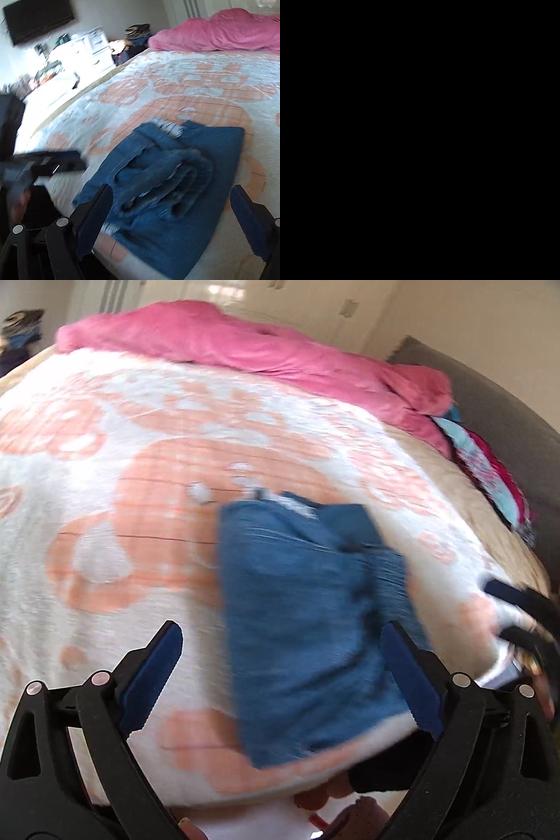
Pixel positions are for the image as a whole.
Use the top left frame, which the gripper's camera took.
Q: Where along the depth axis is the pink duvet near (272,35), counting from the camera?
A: around 48.9 cm
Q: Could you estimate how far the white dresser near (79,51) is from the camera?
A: around 146.6 cm
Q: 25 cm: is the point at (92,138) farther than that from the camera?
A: yes
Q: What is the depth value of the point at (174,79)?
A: around 53.4 cm
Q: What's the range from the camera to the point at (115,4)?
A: around 193.7 cm
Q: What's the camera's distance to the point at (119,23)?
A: around 208.1 cm
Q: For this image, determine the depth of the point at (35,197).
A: around 32.7 cm
